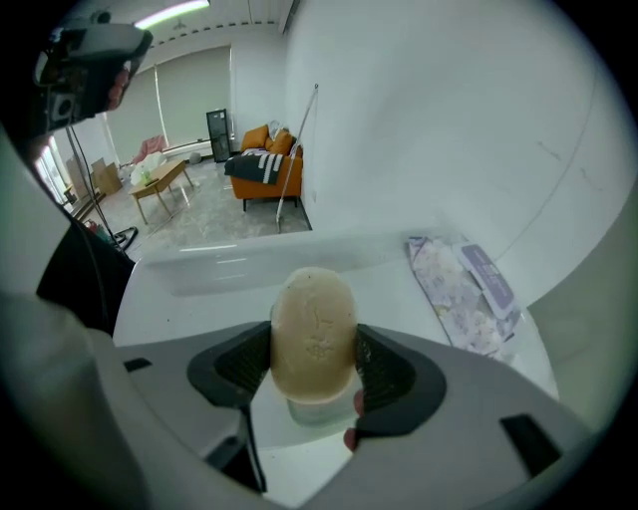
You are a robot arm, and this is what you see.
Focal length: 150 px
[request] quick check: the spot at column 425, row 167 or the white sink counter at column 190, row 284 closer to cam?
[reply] the white sink counter at column 190, row 284
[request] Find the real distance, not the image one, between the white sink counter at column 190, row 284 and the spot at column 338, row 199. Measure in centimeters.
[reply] ~69.0 cm
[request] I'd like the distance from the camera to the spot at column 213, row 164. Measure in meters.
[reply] ~2.125 m
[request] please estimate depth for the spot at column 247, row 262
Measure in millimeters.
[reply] ~167 mm
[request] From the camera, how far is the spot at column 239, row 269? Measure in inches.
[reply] ~6.4 in
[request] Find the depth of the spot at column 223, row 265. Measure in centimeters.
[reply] ~15.9 cm
